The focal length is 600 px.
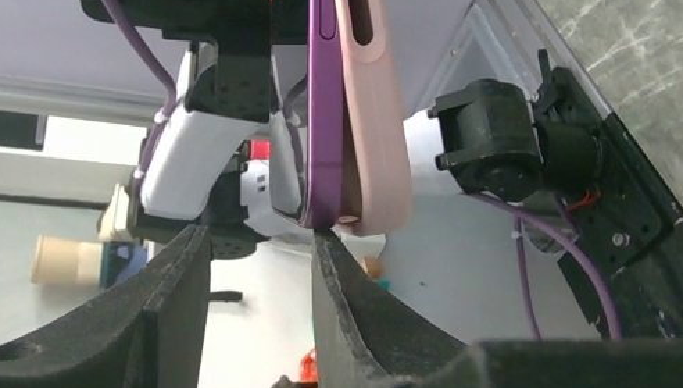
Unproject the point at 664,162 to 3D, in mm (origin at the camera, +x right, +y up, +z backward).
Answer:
(250, 26, -494)

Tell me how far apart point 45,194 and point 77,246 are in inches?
22.79

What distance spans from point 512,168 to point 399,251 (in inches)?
16.88

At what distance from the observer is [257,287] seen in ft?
9.698

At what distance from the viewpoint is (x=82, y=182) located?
3298 mm

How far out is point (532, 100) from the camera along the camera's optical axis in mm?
621

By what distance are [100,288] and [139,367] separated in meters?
3.163

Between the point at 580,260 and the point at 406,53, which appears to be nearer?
the point at 580,260

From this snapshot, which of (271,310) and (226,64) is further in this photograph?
(271,310)

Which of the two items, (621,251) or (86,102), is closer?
(621,251)

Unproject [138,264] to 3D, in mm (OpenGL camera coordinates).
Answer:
(-1029, -356, -2970)

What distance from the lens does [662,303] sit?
482 millimetres

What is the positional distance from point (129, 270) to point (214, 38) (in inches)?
112.37

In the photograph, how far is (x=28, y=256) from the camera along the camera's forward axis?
303.4 cm

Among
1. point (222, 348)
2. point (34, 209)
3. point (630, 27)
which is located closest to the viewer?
point (630, 27)

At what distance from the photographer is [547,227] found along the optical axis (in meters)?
0.571

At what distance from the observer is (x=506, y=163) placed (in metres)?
0.480

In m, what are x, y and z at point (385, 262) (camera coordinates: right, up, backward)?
(0.063, -0.102, -0.933)

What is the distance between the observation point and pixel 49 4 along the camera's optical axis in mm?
647

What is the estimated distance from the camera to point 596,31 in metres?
0.572

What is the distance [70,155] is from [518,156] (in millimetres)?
3154

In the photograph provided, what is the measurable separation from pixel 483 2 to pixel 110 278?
2.620m

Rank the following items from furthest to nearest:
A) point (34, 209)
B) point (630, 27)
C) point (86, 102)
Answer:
1. point (34, 209)
2. point (86, 102)
3. point (630, 27)
